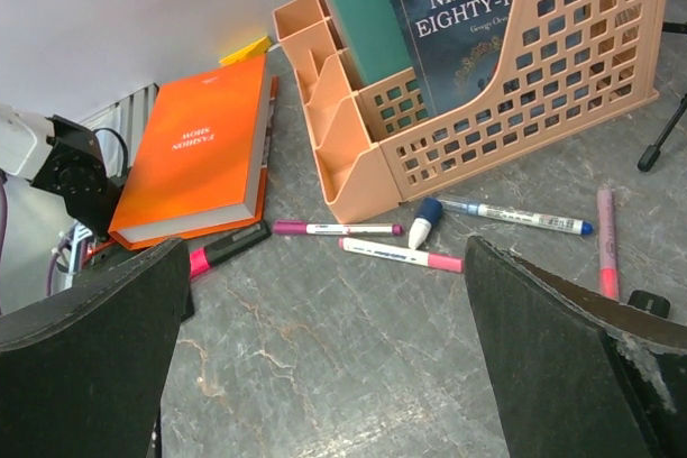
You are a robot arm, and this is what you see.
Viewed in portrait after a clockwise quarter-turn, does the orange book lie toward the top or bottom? top
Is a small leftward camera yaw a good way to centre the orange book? yes
